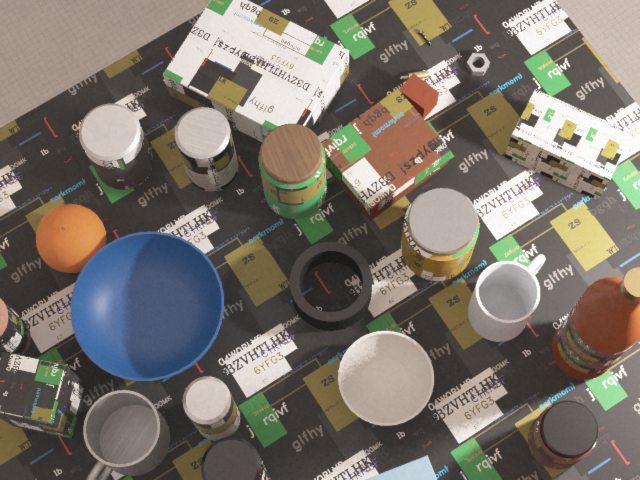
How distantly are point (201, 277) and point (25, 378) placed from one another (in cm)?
25.1

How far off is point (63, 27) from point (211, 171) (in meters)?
1.28

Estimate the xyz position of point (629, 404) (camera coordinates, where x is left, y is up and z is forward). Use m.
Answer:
(-0.369, -0.196, 1.478)

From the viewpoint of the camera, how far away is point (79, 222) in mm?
1482

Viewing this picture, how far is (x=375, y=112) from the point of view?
154.6 centimetres

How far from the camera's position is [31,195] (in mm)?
1573

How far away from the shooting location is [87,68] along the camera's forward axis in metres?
2.62

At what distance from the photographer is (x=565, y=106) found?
1511 millimetres

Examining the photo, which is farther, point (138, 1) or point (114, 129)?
point (138, 1)

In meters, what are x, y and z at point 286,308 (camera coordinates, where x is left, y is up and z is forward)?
(0.041, -0.084, 1.522)

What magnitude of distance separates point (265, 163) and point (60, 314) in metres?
0.33

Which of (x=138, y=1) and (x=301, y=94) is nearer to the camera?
(x=301, y=94)

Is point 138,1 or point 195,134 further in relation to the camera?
point 138,1

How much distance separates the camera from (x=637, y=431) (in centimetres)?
146.9

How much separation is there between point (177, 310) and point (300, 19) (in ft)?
1.39

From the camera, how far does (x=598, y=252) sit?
1.54m

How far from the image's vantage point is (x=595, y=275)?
5.009 feet

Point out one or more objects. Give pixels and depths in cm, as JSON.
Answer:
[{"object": "can", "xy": [211, 408], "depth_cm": 135.2}]
